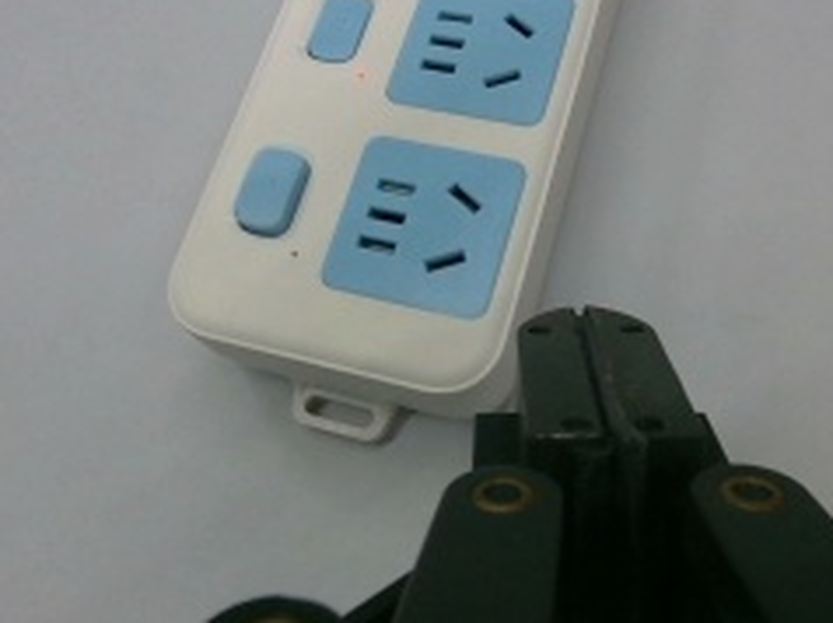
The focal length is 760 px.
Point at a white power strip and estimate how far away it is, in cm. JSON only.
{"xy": [362, 264], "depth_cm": 14.9}
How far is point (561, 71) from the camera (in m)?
0.159
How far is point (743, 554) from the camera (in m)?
0.064
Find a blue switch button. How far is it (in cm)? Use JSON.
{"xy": [267, 204], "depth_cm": 15.4}
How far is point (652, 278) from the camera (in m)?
0.174
